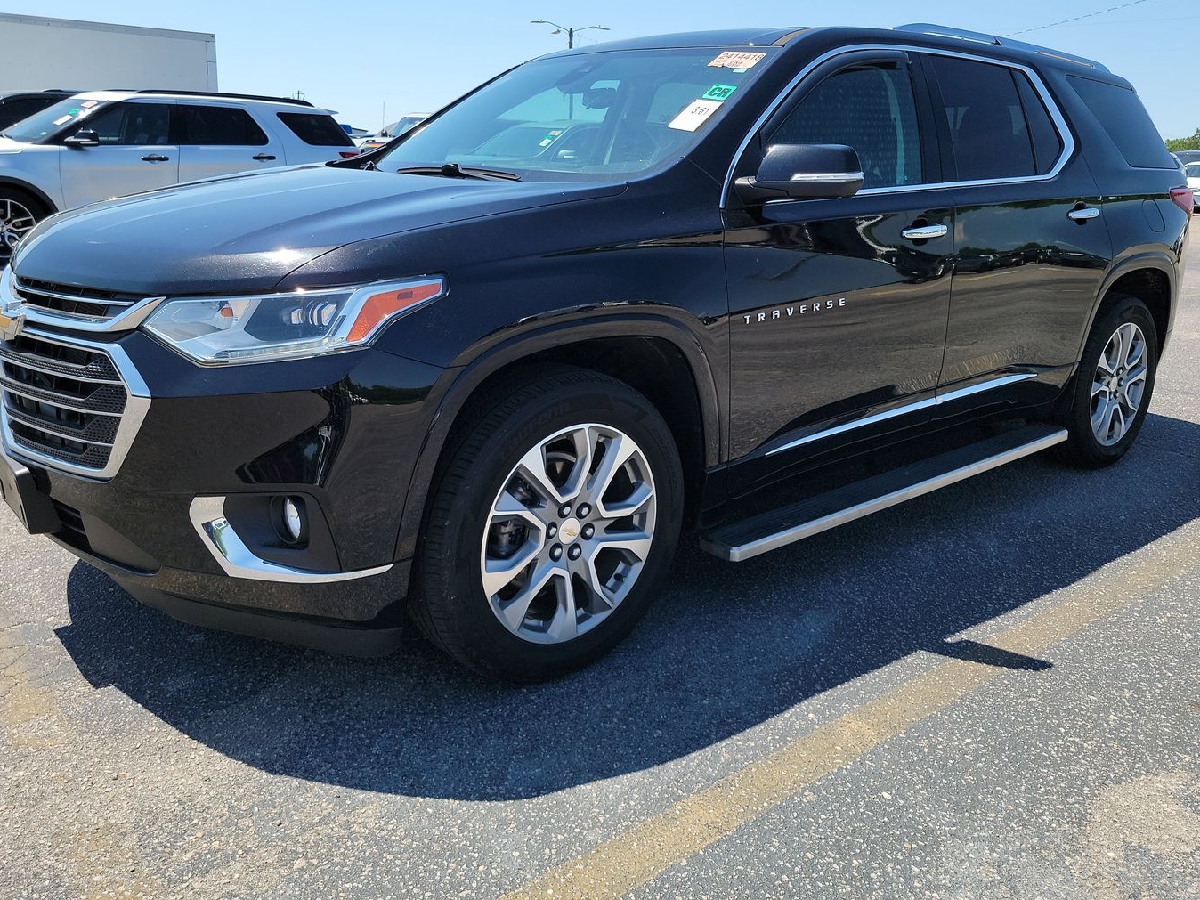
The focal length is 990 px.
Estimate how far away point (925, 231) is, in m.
3.164
